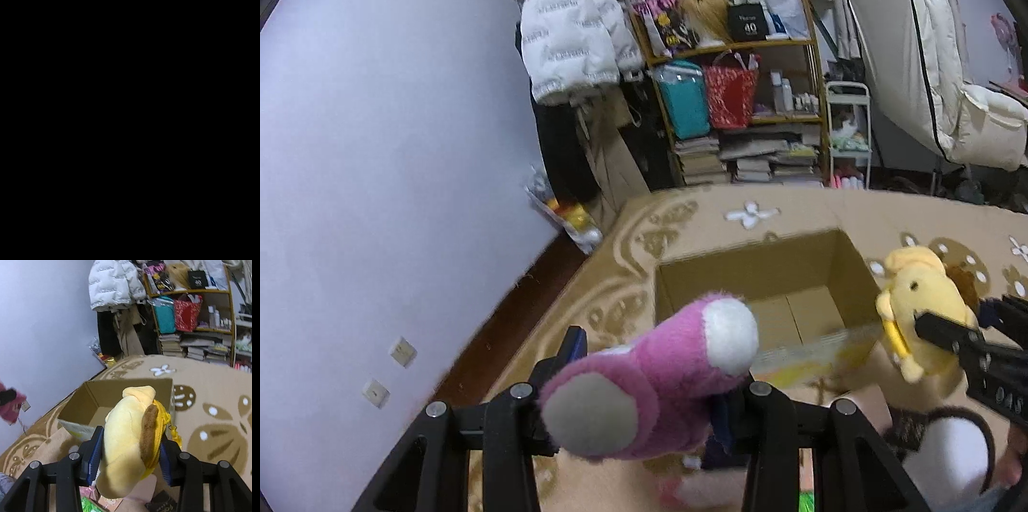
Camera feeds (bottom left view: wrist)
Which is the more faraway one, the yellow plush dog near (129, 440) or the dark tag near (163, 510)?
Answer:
the dark tag
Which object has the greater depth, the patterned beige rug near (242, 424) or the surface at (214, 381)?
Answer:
the surface at (214, 381)
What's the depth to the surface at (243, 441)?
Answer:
approximately 0.208 meters
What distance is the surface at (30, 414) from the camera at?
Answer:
approximately 1.047 meters
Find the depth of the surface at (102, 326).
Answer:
approximately 1.156 meters
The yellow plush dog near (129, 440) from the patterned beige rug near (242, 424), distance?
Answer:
approximately 0.326 meters
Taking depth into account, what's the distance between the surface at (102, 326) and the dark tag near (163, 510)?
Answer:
approximately 1.276 meters
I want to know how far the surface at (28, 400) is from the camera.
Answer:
approximately 1.023 meters
